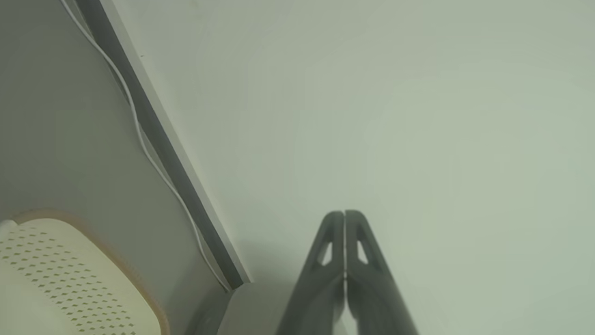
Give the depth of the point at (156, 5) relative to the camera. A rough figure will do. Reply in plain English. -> In camera coordinates, the point at (156, 5) has a depth of 65 cm.
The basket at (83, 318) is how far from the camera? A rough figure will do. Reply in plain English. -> The basket at (83, 318) lies at roughly 52 cm from the camera.
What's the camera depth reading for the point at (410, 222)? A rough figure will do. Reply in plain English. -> The point at (410, 222) is at a depth of 75 cm.
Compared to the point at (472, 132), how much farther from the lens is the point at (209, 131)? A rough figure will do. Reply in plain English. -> The depth of the point at (209, 131) exceeds that of the point at (472, 132) by 15 cm.
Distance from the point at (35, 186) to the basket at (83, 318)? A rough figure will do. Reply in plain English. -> The segment joining the basket at (83, 318) and the point at (35, 186) has a length of 21 cm.
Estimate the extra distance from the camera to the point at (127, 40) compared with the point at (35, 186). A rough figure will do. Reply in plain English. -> Measured from the camera, the point at (127, 40) sits behind the point at (35, 186) by 14 cm.
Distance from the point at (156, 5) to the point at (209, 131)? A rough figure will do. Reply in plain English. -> distance from the point at (209, 131) to the point at (156, 5) is roughly 24 cm
